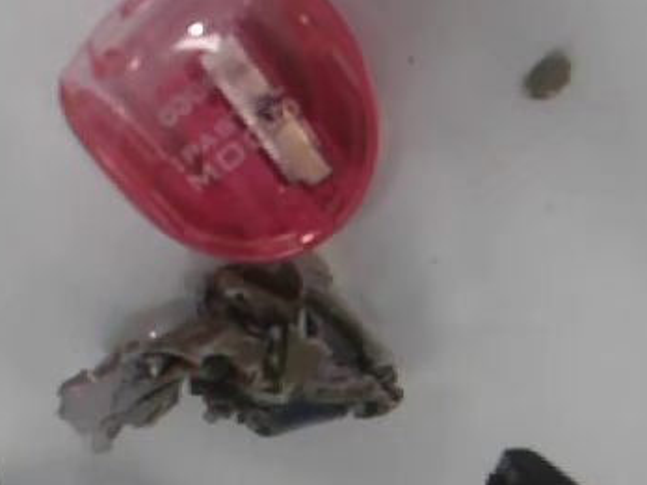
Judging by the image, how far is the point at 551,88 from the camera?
0.136 meters

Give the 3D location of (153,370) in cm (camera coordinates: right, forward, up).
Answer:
(-2.6, 13.6, -1.9)

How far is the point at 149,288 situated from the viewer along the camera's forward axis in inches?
5.77

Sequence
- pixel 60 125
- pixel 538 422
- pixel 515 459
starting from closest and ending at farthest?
pixel 515 459
pixel 60 125
pixel 538 422

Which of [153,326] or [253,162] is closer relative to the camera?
[253,162]

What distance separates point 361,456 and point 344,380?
2.7 cm

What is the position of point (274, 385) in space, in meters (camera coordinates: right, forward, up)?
(-0.007, 0.130, -0.021)

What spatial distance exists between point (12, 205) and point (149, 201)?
31 millimetres

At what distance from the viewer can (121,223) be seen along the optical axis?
142 millimetres

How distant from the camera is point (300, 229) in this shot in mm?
125

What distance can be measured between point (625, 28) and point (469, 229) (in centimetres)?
3.5

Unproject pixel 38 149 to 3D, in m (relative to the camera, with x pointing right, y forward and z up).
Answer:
(-0.044, 0.137, 0.014)

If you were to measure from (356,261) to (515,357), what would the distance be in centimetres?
3.2

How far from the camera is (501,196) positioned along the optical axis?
142 millimetres

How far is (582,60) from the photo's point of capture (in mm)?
135

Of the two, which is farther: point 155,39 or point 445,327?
point 445,327

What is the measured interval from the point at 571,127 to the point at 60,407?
0.091 metres

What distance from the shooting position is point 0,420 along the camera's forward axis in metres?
0.156

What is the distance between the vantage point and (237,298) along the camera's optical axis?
134 mm

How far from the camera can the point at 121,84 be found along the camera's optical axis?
0.384 ft

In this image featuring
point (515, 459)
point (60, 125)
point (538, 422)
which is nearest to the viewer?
point (515, 459)

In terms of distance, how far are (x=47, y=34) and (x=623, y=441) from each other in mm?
115
